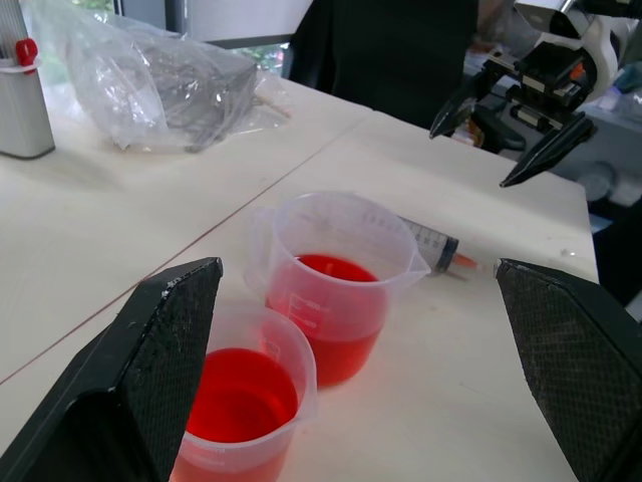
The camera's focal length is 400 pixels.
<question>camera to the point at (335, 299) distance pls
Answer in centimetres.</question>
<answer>22.5</answer>
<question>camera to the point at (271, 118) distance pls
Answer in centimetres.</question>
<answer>59.1</answer>
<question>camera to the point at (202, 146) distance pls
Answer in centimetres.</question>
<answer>49.1</answer>
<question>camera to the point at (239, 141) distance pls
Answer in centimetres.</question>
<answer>53.5</answer>
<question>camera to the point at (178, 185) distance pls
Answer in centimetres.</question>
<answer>42.9</answer>
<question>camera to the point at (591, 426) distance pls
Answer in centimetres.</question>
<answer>6.6</answer>
